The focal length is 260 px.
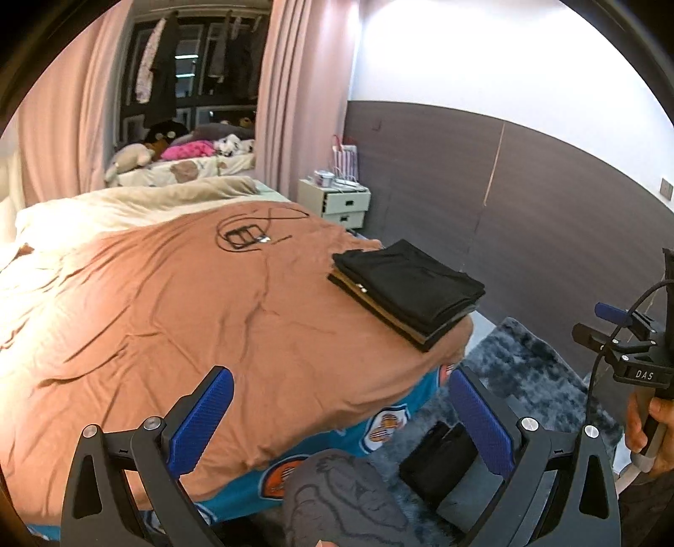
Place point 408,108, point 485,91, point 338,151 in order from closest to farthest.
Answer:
point 485,91, point 408,108, point 338,151

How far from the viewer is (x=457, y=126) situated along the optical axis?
1130 millimetres

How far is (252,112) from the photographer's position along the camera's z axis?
78.35 inches

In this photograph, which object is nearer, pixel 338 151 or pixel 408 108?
pixel 408 108

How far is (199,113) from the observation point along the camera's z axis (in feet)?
5.732

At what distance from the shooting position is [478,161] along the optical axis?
111.8 centimetres

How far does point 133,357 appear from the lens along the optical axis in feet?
1.301

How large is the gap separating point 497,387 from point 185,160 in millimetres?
2211

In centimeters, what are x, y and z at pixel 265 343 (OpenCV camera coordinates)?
(-14.4, 10.7, 49.6)

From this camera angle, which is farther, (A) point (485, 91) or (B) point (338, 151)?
(B) point (338, 151)

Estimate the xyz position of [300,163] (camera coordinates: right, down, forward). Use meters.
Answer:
(-0.270, -0.928, 1.724)

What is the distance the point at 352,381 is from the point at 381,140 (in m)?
1.668

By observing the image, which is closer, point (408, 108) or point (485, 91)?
point (485, 91)

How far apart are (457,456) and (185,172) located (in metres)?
2.023

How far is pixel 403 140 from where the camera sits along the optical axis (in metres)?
1.443

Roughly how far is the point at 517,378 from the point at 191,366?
1272mm

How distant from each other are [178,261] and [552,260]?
1598mm

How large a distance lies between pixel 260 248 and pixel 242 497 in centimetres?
73.0

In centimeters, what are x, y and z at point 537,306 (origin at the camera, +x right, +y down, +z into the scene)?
(106.7, 8.9, 107.6)

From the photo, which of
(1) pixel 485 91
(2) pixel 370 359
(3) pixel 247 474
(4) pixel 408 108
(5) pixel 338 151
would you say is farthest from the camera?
(5) pixel 338 151

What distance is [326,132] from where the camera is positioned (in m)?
1.671

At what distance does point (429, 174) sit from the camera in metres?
1.390

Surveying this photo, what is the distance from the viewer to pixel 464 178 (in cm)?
122.4
